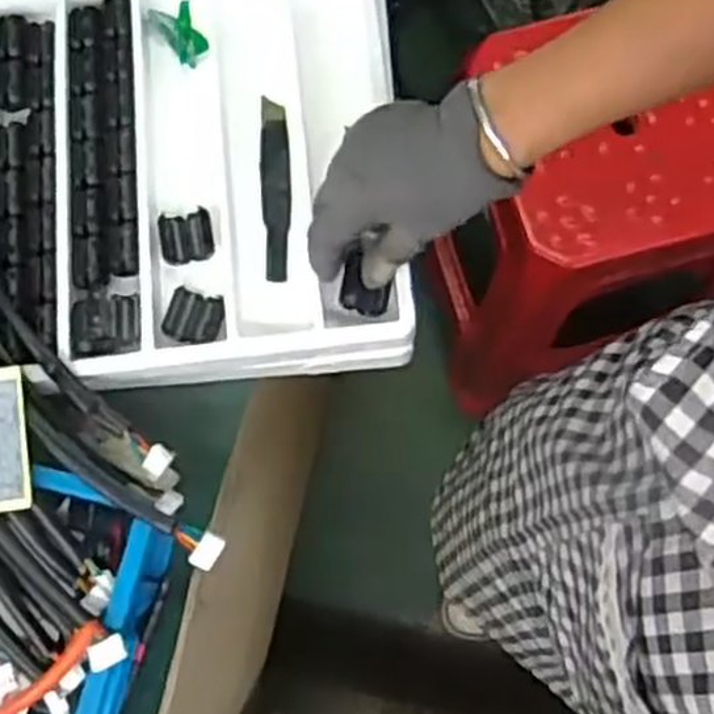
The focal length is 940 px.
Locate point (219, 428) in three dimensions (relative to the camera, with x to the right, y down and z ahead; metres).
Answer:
(-0.098, 0.051, 0.668)

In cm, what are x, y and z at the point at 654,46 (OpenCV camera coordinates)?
(14.9, -15.6, 47.4)

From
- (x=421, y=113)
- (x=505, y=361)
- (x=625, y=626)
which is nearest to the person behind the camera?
(x=625, y=626)

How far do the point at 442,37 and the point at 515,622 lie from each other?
44.41 inches

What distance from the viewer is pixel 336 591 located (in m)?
1.339

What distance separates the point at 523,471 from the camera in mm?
597

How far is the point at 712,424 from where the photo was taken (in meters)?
0.305

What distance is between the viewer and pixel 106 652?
548mm

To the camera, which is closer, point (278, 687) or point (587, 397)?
point (587, 397)

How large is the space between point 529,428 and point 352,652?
34.45 inches

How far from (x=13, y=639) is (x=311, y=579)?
0.806 m

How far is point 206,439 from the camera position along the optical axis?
0.665m

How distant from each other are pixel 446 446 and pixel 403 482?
0.080 meters

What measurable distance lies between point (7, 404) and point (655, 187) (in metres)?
0.731

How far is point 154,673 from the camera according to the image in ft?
2.046

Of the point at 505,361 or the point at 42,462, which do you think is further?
the point at 505,361

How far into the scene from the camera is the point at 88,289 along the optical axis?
0.624 meters

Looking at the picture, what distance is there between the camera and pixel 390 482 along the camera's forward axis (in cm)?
135.9

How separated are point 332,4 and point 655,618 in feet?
1.584

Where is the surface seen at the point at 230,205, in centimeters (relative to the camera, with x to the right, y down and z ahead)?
(-8.8, -10.6, 64.5)

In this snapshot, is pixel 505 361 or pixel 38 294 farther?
pixel 505 361

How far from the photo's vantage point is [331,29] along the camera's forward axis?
2.242 ft

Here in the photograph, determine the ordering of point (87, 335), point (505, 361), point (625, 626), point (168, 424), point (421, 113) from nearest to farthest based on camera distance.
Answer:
point (625, 626) → point (421, 113) → point (87, 335) → point (168, 424) → point (505, 361)
